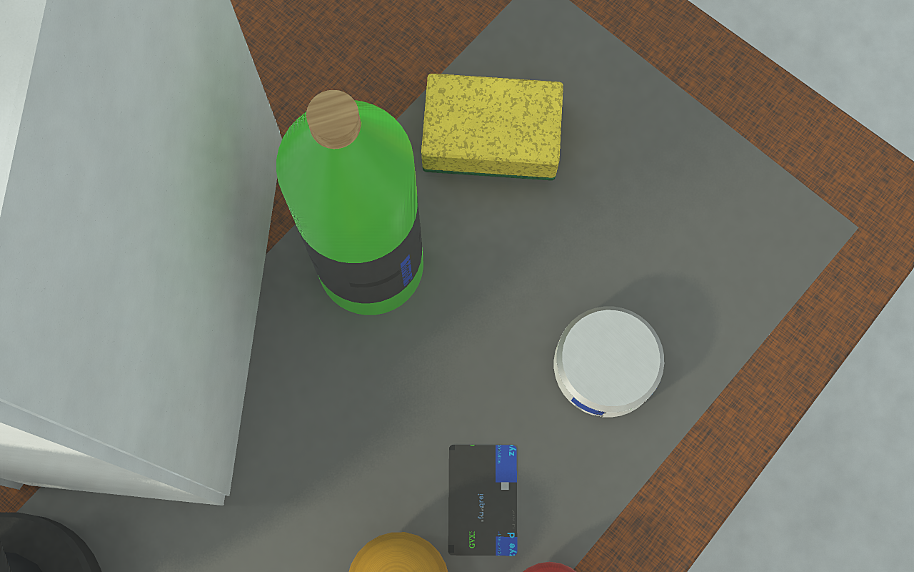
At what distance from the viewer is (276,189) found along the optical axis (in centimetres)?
97.6

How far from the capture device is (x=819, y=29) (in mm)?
1712

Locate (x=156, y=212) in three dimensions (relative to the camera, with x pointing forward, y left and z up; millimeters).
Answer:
(637, 166, 40)

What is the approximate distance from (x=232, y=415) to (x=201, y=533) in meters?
0.10

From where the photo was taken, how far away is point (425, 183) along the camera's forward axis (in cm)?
97.7

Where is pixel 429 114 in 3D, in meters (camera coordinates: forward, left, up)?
(0.950, 0.023, 0.141)

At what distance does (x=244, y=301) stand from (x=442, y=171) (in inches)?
8.03

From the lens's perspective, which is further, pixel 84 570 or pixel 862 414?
pixel 862 414

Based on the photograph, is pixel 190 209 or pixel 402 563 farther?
pixel 402 563

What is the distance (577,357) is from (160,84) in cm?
41.5

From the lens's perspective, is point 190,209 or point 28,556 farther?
point 28,556

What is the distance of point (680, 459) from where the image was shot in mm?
919

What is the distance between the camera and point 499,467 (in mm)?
915

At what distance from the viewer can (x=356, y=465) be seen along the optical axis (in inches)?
36.07

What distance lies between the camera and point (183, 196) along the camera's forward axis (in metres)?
0.69

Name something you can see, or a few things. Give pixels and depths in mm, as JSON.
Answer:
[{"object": "bottle", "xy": [354, 201], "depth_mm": 707}, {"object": "sponge", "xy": [492, 126], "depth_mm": 947}]

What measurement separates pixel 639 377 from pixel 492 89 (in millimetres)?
266

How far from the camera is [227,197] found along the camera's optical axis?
0.80 m
